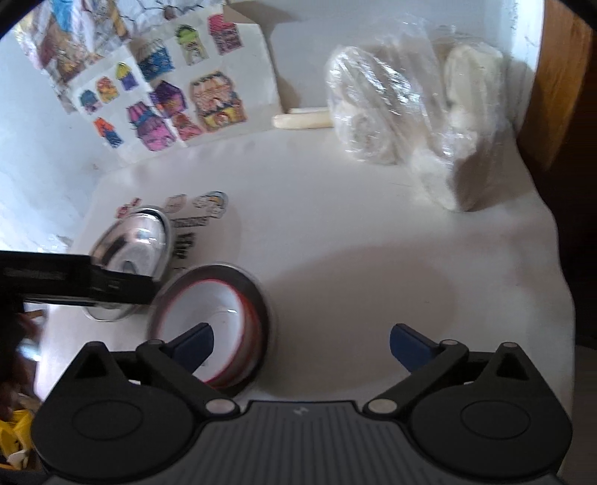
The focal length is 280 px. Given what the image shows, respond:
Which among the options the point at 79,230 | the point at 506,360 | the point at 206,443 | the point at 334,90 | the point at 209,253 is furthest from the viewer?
the point at 79,230

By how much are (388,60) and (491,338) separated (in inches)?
10.00

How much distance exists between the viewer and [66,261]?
0.093m

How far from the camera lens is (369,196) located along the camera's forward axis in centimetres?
28.7

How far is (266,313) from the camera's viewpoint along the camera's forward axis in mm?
198

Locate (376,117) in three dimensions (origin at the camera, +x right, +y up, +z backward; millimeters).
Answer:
(76, 147, -253)

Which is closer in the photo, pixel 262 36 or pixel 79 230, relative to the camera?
pixel 262 36

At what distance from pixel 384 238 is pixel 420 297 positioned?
6.8 centimetres

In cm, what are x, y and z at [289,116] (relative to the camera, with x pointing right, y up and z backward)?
(-1.9, 20.1, -35.4)

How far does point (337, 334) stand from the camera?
228mm

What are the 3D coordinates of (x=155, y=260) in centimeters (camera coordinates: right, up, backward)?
(-17.7, -0.2, -29.8)

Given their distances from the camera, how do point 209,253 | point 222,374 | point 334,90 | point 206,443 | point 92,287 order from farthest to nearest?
point 209,253 → point 334,90 → point 222,374 → point 92,287 → point 206,443

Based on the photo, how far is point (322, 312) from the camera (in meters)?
0.241

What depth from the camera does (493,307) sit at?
0.654ft

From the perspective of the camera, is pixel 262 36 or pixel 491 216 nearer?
pixel 491 216

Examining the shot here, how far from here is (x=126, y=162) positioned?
46.0cm

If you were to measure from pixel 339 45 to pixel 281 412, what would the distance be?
1.224 feet

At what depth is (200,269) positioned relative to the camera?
0.760 ft

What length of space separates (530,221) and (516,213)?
18 millimetres

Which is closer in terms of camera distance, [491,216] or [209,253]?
[491,216]

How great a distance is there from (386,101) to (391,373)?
0.234 metres

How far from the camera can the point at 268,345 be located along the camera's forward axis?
7.33 inches

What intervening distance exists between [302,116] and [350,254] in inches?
8.62
